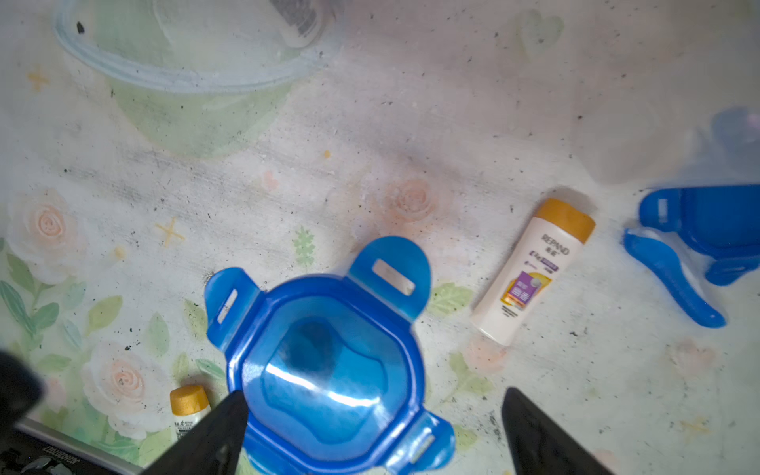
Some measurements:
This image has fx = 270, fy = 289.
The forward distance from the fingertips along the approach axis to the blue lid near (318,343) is 1.9 cm.
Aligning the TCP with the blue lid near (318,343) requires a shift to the left.
